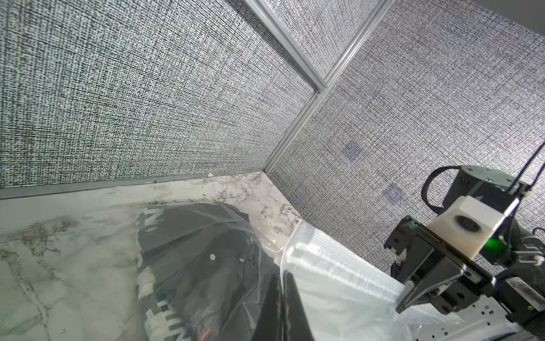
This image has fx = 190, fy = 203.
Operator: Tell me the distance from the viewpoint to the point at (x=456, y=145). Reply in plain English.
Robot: As far as I can tell, the point at (x=456, y=145) is 65.7 centimeters from the camera.
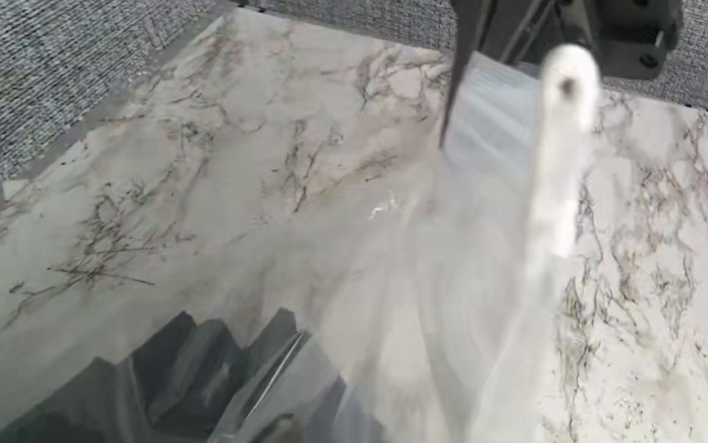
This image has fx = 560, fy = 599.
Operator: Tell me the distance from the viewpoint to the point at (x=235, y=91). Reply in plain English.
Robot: As far as I can tell, the point at (x=235, y=91) is 66.1 centimeters from the camera.
